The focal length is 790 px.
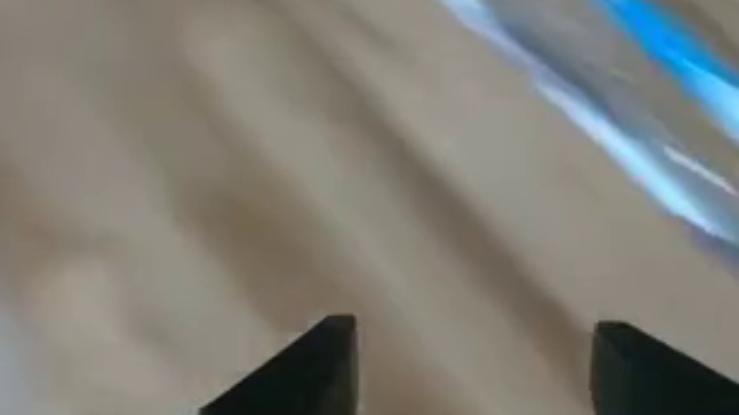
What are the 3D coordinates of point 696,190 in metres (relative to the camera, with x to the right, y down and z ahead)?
(0.105, -0.005, 0.247)

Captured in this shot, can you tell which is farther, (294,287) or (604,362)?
(294,287)

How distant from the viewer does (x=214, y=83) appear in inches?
12.30

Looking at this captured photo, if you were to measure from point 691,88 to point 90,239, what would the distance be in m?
0.235

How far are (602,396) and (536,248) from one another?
0.167 meters

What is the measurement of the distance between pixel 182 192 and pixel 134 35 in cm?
7.1

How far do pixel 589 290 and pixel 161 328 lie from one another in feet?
0.536

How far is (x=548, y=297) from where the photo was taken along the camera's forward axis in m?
0.260

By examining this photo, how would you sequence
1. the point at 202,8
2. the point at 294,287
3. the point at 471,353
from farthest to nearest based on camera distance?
the point at 202,8 > the point at 294,287 > the point at 471,353

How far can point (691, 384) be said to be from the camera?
0.270 ft

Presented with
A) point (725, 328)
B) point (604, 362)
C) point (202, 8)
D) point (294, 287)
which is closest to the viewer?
point (604, 362)

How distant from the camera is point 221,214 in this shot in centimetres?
30.5

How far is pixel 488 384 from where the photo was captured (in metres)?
0.263

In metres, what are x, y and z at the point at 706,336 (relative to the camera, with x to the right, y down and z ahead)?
(0.107, 0.041, 0.242)

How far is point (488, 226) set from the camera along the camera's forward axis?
0.270m

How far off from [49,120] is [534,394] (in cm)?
22.7

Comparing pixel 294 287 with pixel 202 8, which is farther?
pixel 202 8

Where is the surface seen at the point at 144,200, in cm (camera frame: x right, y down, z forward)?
(-8.9, -0.3, 31.7)

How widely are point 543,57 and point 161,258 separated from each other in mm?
164

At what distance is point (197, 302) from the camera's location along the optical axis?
0.304 metres

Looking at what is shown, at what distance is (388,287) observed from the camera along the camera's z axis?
27.9 centimetres

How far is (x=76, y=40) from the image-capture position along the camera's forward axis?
0.337 meters

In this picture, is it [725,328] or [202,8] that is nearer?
[725,328]
